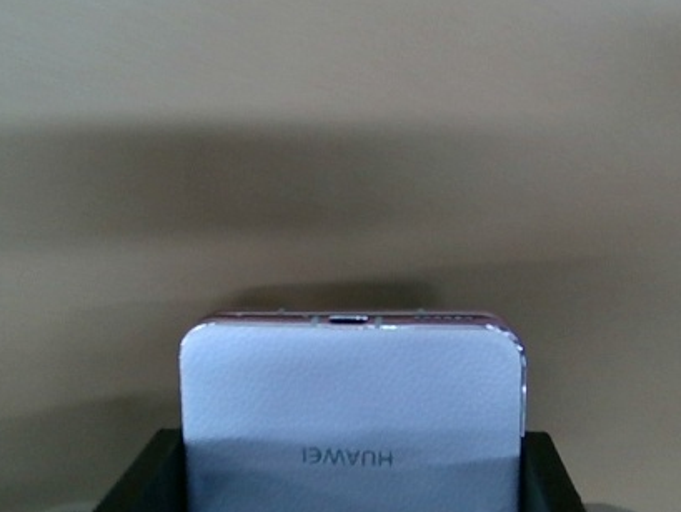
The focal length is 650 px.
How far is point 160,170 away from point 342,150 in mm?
46

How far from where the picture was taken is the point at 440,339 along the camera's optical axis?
132 mm

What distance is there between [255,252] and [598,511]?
107mm

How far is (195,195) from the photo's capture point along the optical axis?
0.540 feet

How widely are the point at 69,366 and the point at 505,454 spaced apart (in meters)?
0.109

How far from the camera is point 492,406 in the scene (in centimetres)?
13.3

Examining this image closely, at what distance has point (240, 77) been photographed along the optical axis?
0.524 feet

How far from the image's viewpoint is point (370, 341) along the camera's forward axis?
13.3cm

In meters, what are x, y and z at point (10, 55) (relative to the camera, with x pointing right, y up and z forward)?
(-0.074, 0.045, 0.147)

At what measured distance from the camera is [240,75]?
16.0 centimetres

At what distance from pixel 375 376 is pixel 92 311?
7.7cm

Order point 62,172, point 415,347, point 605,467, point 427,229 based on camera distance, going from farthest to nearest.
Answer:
1. point 605,467
2. point 427,229
3. point 62,172
4. point 415,347

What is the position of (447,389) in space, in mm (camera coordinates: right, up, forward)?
(22, -27, 133)

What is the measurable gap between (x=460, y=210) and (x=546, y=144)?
3.2cm

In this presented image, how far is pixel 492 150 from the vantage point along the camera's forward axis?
0.591 feet

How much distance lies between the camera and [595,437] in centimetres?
21.0

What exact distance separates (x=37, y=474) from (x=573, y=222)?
0.162m

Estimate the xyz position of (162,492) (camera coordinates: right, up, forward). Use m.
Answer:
(-0.037, -0.049, 0.142)

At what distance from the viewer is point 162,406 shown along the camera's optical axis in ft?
0.584

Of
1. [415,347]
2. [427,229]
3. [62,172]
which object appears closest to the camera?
[415,347]

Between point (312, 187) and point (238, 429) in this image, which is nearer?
point (238, 429)

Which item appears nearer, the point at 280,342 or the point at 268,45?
the point at 280,342

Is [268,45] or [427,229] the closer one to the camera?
[268,45]
